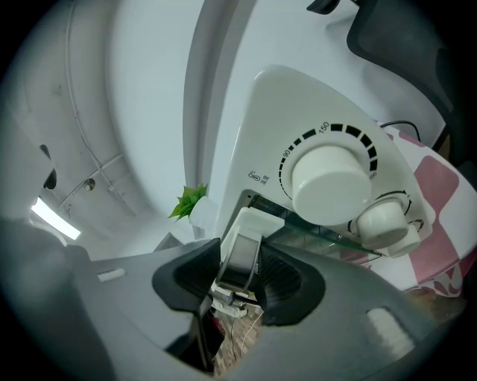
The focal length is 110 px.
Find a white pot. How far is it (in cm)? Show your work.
Pixel: (203, 217)
Edge pixels: (200, 227), (210, 199)
Span in the image = sqrt((210 - 200)^2 + (227 - 199)^2) = 30 px
Actual span: about 9.0 cm
Distance from the camera = focal length * actual span / span in the image = 110 * 9.0 / 30 = 33.0 cm
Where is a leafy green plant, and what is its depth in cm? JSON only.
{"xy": [191, 195], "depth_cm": 31.9}
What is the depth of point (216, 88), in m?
0.490
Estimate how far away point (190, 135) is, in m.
0.654
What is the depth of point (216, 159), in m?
0.823
